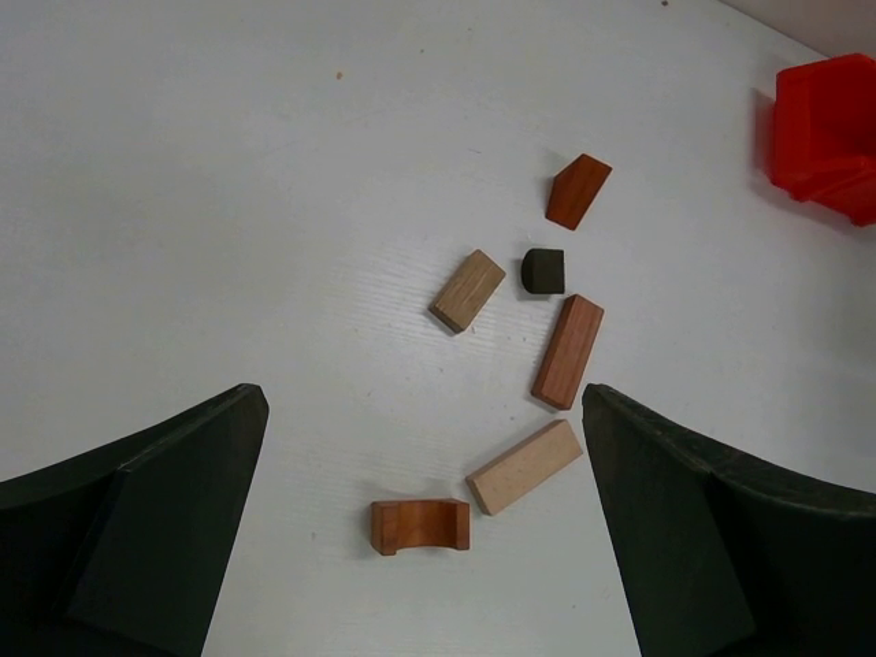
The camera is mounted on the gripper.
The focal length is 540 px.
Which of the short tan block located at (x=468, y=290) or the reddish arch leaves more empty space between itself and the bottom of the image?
the short tan block
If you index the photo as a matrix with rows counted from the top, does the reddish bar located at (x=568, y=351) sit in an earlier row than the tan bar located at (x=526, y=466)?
yes
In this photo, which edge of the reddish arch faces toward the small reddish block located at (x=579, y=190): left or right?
right
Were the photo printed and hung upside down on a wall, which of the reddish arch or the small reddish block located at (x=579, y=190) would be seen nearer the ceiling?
the reddish arch
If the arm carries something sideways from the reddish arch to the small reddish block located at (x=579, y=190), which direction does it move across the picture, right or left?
right
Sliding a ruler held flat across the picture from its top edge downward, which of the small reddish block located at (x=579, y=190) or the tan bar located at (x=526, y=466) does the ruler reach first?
the small reddish block
